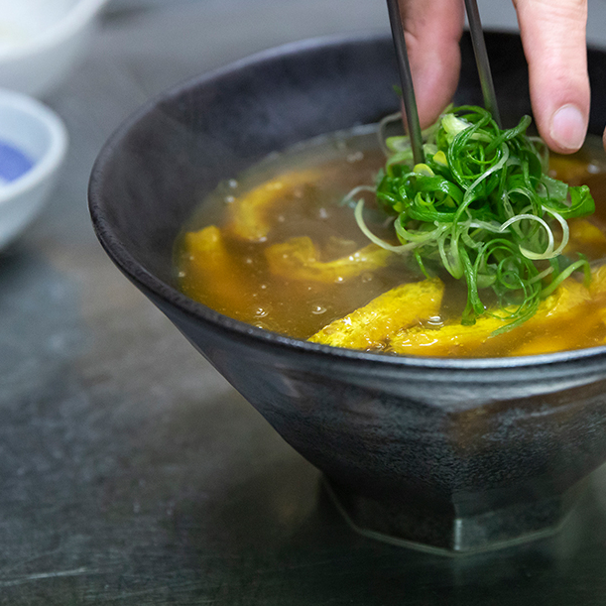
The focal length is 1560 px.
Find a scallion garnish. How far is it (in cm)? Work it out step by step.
Location: (482, 211)
Endpoints: (388, 138), (565, 277)
Apparent size = sqrt((565 - 388)^2 + (277 - 138)^2) = 225 px
Real size ≈ 6.9 cm
Distance = focal length * real size / apparent size = 1560 * 6.9 / 225 = 47.8 cm
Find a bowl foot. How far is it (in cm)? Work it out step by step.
Location: (451, 521)
Endpoints: (344, 519), (560, 524)
Apparent size = sqrt((560 - 344)^2 + (524 - 519)^2) = 216 px
Real size ≈ 6.6 cm
Distance = focal length * real size / apparent size = 1560 * 6.6 / 216 = 47.7 cm
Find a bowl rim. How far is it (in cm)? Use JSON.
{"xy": [510, 362], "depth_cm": 37.8}
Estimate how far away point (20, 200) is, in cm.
59.1
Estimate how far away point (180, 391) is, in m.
0.553
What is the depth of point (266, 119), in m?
0.534
